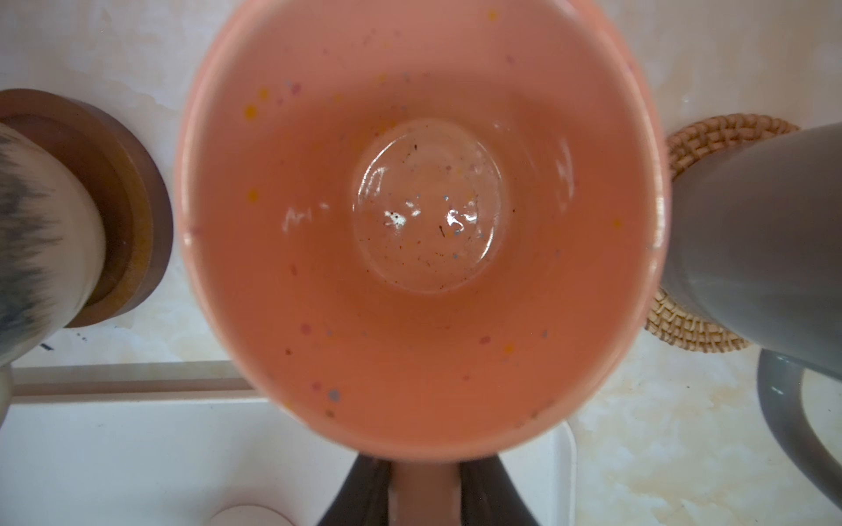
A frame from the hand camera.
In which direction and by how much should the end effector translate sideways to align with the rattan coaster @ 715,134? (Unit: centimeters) right by 13.5
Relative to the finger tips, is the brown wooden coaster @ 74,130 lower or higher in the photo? higher
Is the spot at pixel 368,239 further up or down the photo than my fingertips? up
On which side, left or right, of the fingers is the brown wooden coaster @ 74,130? left
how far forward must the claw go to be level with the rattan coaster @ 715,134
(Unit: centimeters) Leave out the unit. 8.1
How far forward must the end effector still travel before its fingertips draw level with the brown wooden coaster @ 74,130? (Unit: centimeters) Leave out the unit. 8.8
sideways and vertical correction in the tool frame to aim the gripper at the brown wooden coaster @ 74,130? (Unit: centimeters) left by 16.3 and up by 7.3
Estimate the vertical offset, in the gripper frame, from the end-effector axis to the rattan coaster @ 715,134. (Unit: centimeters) up by 7.2
